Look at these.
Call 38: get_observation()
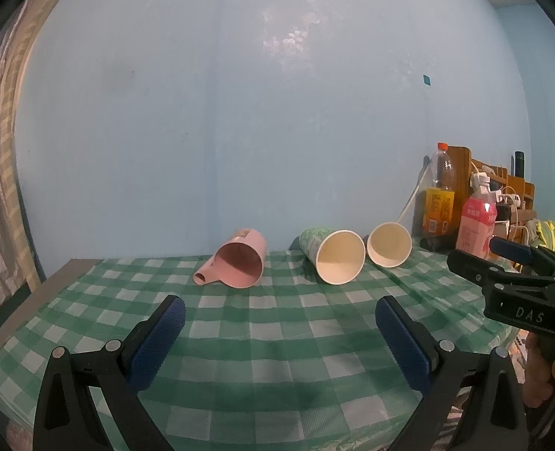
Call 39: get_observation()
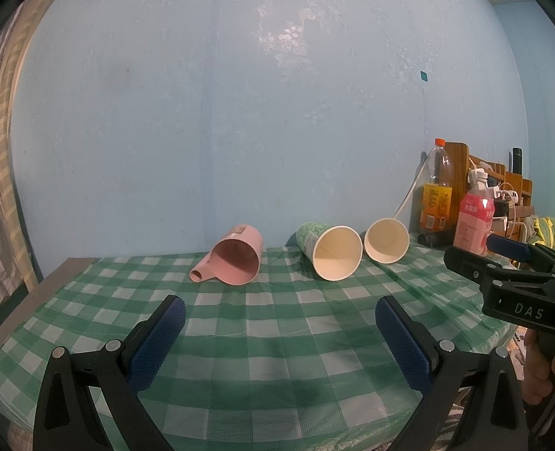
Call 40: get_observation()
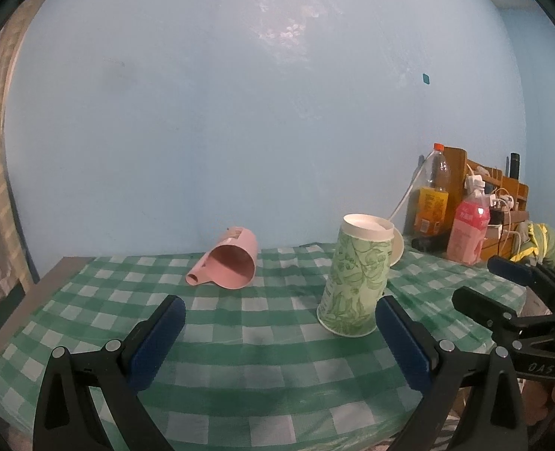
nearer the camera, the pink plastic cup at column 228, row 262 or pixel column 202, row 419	pixel column 202, row 419
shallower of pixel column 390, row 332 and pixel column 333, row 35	pixel column 390, row 332
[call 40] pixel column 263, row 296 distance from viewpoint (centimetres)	32.0
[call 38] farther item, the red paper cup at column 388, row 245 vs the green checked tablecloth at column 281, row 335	red paper cup
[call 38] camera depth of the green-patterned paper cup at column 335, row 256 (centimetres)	39.5
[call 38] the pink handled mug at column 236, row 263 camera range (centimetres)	39.2
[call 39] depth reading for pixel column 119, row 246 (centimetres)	39.9
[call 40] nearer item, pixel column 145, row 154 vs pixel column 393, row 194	pixel column 145, row 154
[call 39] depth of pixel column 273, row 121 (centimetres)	41.8
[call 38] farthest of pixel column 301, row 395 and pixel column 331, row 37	pixel column 331, row 37
